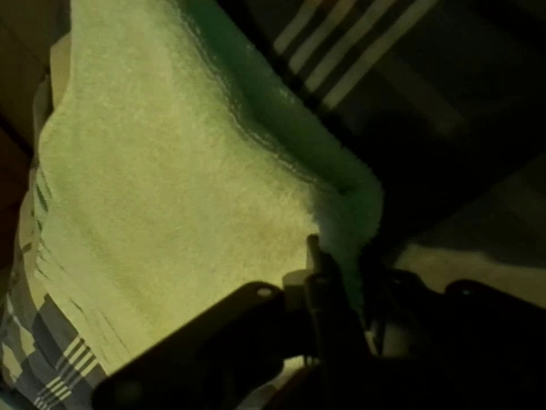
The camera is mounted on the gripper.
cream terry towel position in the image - 154,171
